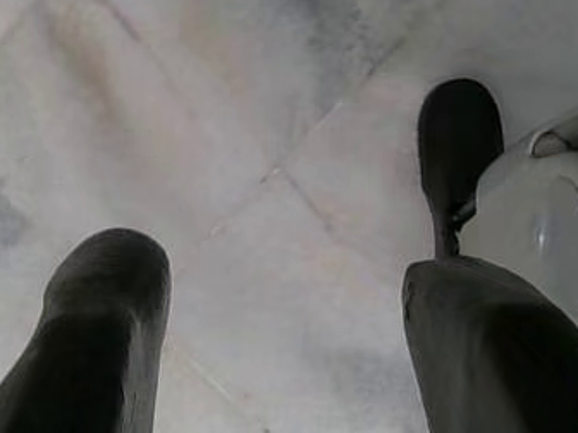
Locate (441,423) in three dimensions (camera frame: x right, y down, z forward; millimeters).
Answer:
(18, 25, 84)

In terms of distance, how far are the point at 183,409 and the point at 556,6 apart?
1.627ft

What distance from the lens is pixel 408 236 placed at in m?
0.64

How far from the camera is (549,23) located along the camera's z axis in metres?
0.61

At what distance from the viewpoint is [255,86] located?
0.63 meters

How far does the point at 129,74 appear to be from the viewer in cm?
63.6

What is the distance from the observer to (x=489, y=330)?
0.08 meters

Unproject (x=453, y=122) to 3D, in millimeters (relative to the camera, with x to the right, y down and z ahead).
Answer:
(134, -76, 586)

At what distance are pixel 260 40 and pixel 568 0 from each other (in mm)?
262

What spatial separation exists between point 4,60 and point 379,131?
1.165 ft

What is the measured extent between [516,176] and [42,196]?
1.523ft

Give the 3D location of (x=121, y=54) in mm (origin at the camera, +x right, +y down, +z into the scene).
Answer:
(-154, -149, 634)

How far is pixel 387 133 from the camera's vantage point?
0.63m

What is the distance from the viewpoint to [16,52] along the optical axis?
640 millimetres

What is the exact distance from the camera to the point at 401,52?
2.040ft

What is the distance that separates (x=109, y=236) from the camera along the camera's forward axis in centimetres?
10.4

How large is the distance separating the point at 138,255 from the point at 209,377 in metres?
0.59

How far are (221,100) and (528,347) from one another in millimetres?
582
